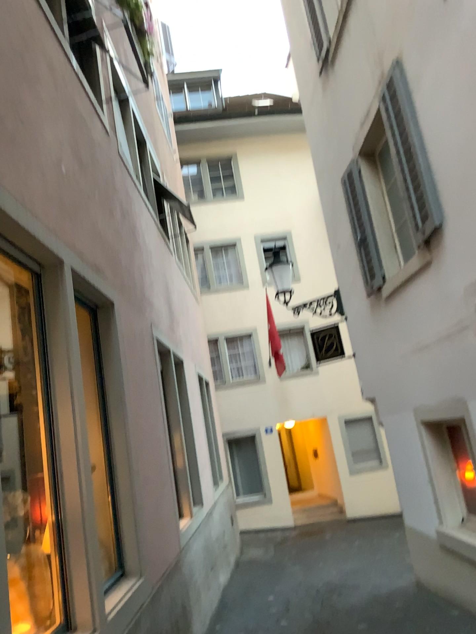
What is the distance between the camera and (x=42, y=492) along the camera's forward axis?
9.59 feet

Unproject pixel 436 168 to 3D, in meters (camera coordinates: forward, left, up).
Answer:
(4.12, -1.56, 1.11)

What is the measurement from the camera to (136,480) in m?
3.91

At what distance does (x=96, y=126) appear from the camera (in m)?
4.78

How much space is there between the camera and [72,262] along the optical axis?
3291 millimetres

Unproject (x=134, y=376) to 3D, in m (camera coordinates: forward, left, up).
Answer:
(4.32, 0.84, -0.54)

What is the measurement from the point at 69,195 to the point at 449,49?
2.81 meters

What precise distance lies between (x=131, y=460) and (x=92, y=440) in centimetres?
33

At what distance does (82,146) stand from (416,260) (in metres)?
2.96

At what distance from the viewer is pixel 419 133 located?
4.26 m

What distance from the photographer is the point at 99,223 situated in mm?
4180

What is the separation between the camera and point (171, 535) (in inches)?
182

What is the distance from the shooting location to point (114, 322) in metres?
4.20

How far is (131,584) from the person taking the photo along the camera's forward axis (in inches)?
130

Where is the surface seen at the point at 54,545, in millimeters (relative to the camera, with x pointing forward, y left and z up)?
(2883, 995, -1281)

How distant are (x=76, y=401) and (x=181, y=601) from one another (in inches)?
97.3

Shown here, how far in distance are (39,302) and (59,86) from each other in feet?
5.45
